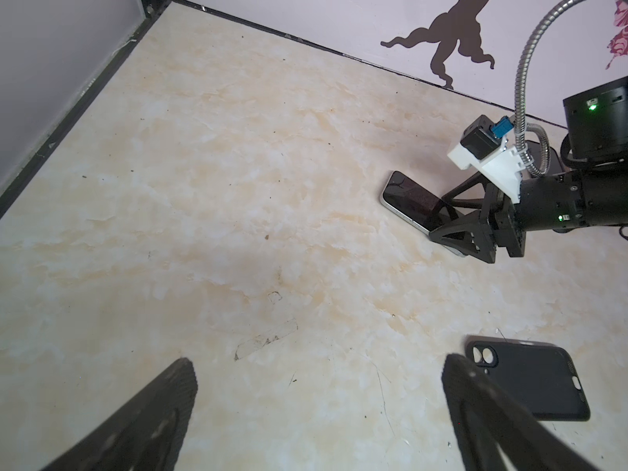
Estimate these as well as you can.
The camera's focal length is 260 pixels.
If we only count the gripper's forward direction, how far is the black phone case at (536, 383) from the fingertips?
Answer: 13.7 cm.
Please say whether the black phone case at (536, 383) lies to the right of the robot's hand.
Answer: Yes.
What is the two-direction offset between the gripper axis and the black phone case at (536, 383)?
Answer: 26.4 cm right and 21.3 cm down.
